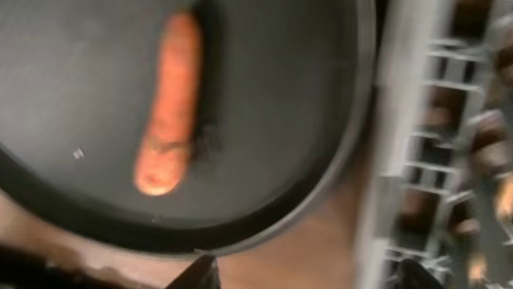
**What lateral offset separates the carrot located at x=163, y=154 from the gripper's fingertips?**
3.5 inches left

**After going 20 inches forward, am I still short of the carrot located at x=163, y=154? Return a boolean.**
false

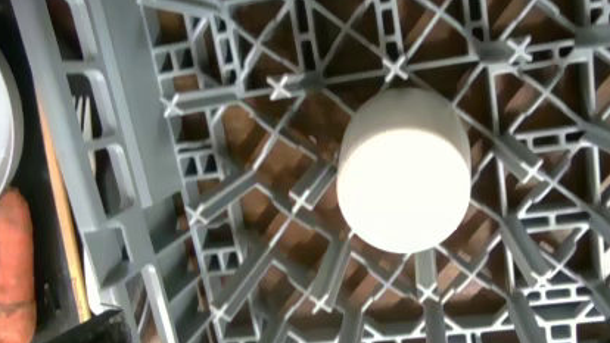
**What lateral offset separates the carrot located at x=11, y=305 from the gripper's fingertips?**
9.8 inches left

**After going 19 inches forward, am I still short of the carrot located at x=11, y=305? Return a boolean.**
false

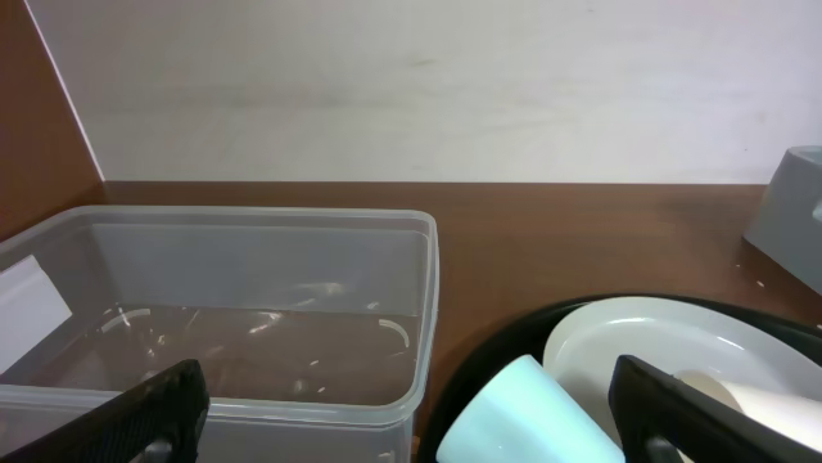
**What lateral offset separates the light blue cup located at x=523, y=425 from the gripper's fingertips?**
2.1 inches right

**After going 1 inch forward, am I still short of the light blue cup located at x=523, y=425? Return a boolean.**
true

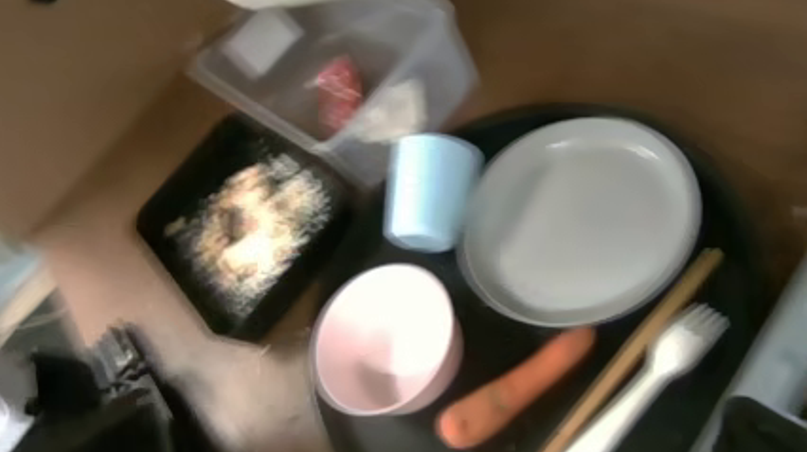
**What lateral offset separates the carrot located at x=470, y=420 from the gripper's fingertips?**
0.9 inches right

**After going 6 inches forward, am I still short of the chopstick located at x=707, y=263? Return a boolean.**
true

